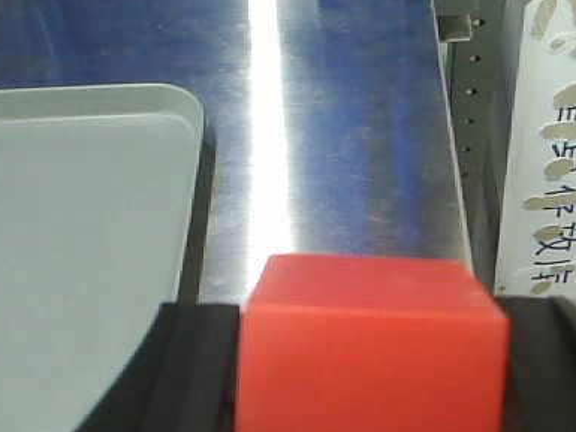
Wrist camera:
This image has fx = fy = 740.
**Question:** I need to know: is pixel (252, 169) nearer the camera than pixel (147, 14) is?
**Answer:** Yes

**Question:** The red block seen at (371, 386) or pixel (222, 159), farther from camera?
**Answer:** The more distant is pixel (222, 159).

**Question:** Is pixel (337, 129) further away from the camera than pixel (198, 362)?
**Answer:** Yes

